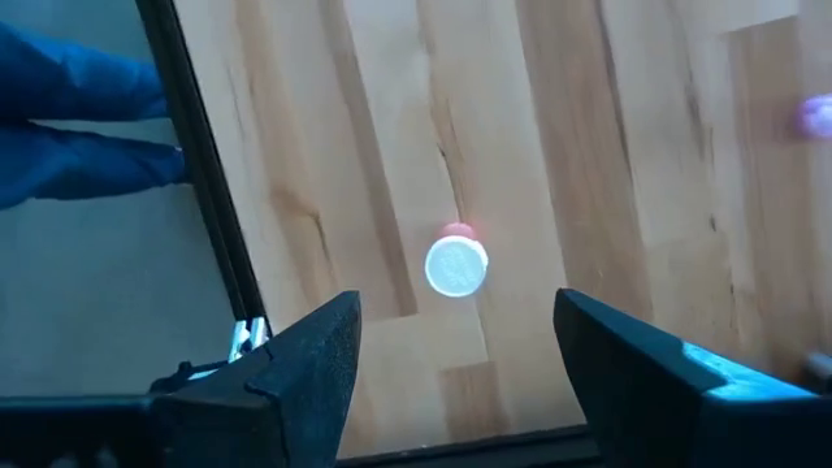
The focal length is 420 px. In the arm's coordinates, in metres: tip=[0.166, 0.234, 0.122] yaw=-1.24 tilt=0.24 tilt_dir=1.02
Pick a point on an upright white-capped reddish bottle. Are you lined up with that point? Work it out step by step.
Upright white-capped reddish bottle: pixel (456, 265)
Where the gripper would land: (476, 249)
Gap right in the picture ~ -0.008 m
Gap up in the picture ~ -0.008 m
Picture right, in the arm's axes = (cos(yaw), sin(yaw)) = (cos(-1.24), sin(-1.24)) = (0.325, -0.946)
Picture up, in the arm's axes = (-sin(yaw), cos(yaw)) = (0.946, 0.325)
Move = gap right * picture right + gap up * picture up = -0.008 * (0.325, -0.946) + (-0.008) * (0.946, 0.325) = (-0.010, 0.005) m
Target = tip + move = (0.166, 0.234) + (-0.010, 0.005) = (0.156, 0.239) m
Distance to move = sqrt((-0.010)**2 + 0.005**2) = 0.011 m
Lined up (within 0.02 m)? 0.011 < 0.02, so yes
